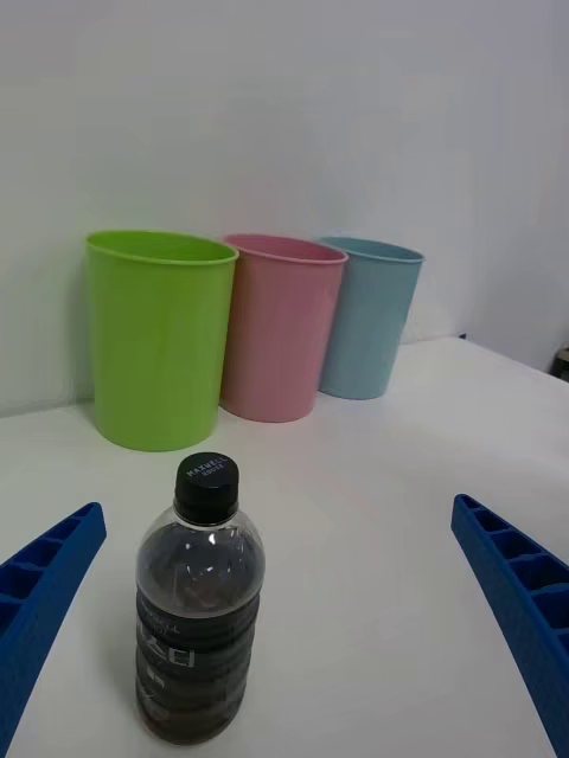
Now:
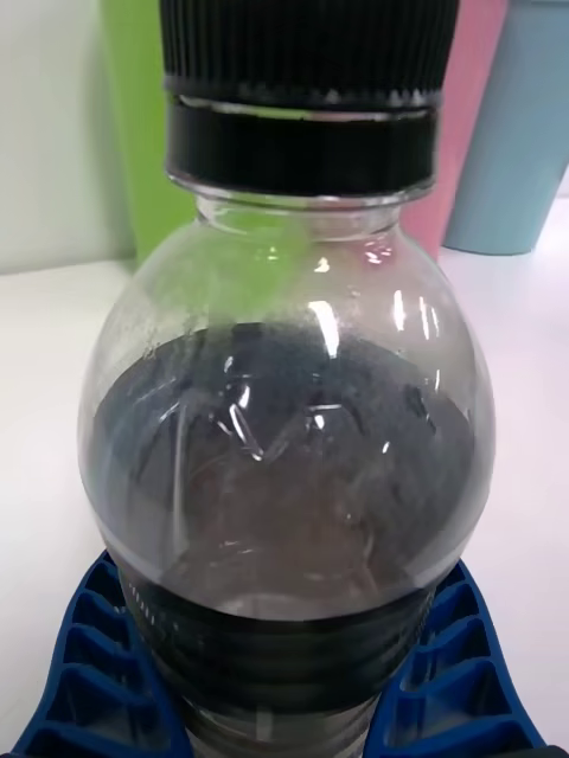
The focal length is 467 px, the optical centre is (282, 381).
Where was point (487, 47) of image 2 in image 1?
[333, 288]
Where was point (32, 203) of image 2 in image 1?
[20, 368]
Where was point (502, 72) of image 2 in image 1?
[350, 290]
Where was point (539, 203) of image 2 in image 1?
[384, 365]
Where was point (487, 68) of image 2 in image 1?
[336, 296]
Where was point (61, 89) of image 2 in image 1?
[52, 297]
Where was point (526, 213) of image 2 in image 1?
[376, 372]
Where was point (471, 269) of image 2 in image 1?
[338, 411]
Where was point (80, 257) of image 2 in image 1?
[50, 403]
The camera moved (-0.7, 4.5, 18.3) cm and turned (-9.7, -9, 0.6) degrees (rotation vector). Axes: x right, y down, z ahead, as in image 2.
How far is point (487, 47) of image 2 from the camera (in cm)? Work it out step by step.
In image 1: (333, 288)
Lens distortion: small
Corrected for the turn = (333, 288) rotated by (9.7, 9, -0.6) degrees = (413, 197)
Disparity in y = 197 - 47 = 150 px
Pixels from centre = 197 - 381 = -184 px
Depth = (focal length · move down - pixels from centre · move ahead) / disparity = (467 · 4.5 - (-184) · 18.3) / 150 = (2101.5 - (-3367.2)) / 150 = 5468.7 / 150 = 36.5 cm
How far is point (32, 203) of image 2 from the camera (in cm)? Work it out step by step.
In image 1: (20, 368)
Lens distortion: small
Corrected for the turn = (20, 368) rotated by (9.7, 9, -0.6) degrees = (105, 294)
Disparity in y = 294 - 203 = 91 px
Pixels from centre = 294 - 381 = -87 px
Depth = (focal length · move down - pixels from centre · move ahead) / disparity = (467 · 4.5 - (-87) · 18.3) / 91 = (2101.5 - (-1592.1)) / 91 = 3693.6 / 91 = 40.6 cm
